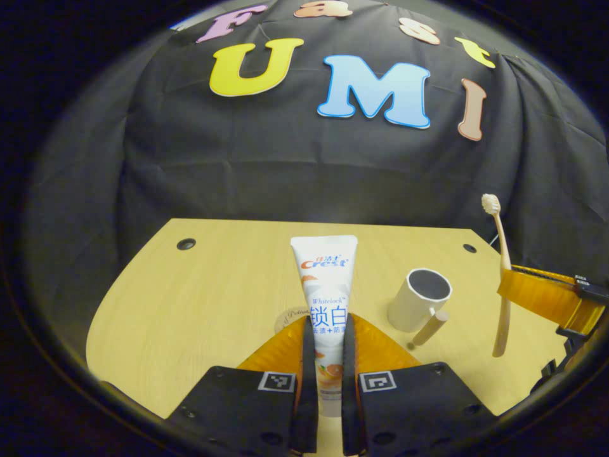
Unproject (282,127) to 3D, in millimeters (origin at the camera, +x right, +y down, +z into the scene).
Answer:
(-86, -397, 629)

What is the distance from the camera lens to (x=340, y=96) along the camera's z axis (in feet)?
1.856

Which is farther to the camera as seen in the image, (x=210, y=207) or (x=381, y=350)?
(x=210, y=207)

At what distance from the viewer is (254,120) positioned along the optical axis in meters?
0.613

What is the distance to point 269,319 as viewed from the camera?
0.296 metres

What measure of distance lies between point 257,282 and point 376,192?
1.862 feet

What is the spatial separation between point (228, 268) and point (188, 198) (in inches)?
19.83

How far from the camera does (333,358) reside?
10.4 centimetres

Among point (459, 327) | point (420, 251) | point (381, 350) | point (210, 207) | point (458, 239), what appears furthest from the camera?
point (210, 207)

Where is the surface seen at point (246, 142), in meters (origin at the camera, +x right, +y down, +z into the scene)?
(-0.216, -0.348, 0.651)

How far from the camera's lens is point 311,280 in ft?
0.425

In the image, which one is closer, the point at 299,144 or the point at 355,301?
the point at 355,301

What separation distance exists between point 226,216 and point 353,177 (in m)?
0.525

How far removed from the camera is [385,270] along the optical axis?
447 mm

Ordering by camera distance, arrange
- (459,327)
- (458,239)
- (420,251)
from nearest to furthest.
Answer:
1. (459,327)
2. (420,251)
3. (458,239)

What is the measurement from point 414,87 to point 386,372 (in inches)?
35.45

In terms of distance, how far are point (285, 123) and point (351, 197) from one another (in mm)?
396

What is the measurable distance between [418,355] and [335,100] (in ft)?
2.700

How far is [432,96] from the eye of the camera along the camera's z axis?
1.677 feet

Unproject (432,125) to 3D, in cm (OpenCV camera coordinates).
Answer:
(47.8, -46.0, 57.3)

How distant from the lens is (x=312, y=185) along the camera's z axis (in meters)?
0.724

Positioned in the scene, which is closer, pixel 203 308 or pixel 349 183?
pixel 203 308

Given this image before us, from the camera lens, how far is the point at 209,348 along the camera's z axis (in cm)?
22.9
